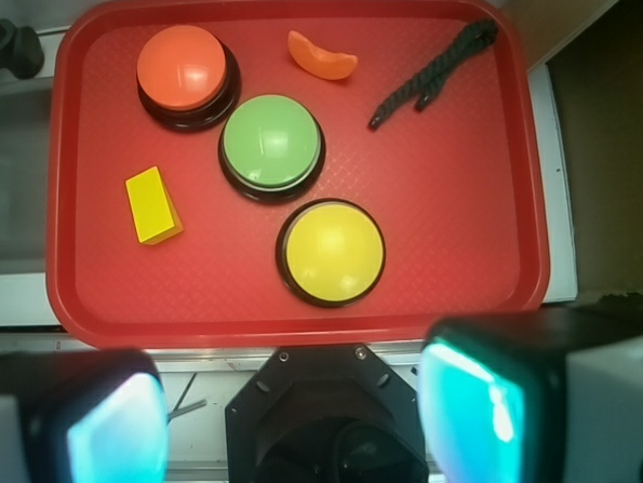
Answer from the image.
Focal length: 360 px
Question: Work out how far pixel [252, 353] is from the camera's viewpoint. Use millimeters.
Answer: 285 mm.

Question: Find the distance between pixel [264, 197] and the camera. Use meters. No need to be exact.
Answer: 0.28 m.

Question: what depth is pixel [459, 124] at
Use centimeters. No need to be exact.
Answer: 32 cm.

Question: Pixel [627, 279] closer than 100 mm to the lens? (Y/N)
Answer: N.

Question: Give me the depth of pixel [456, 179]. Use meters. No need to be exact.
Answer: 0.31 m.

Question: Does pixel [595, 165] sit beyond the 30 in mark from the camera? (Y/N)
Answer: N.

